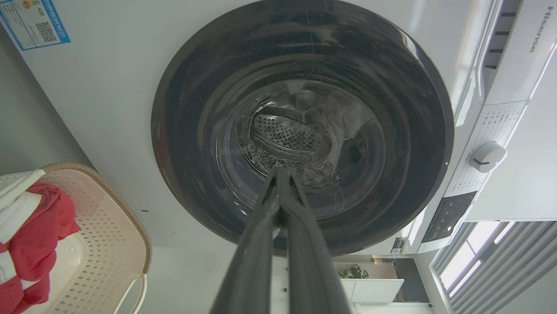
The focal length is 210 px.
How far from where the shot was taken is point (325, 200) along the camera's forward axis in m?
0.45

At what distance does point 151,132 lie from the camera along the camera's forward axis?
0.37m

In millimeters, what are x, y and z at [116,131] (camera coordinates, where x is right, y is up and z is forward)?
(-301, 66, 379)

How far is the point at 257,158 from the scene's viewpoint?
428 millimetres

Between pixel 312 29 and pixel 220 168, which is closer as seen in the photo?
pixel 312 29

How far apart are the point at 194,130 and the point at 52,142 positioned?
0.32 m

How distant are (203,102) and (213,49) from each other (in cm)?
7.9

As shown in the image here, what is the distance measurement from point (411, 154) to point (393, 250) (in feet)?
1.02

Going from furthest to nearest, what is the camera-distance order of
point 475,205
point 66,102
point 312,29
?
point 475,205 > point 66,102 > point 312,29

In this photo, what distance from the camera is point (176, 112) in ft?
1.07

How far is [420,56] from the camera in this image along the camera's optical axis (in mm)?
251

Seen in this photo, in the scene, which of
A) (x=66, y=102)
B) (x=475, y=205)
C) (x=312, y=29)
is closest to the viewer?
(x=312, y=29)

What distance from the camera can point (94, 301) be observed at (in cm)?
40.1

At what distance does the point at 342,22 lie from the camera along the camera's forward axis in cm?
25.4

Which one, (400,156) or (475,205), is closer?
(400,156)

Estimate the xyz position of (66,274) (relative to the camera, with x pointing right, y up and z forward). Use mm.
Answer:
(-429, -216, 394)

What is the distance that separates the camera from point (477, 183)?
17.11 inches

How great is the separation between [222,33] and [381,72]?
8.50 inches

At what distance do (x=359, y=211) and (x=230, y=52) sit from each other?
1.185 feet

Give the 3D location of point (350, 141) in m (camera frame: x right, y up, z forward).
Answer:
(0.124, 0.044, 0.365)

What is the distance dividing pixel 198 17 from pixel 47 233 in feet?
1.25

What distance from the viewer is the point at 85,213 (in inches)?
14.58
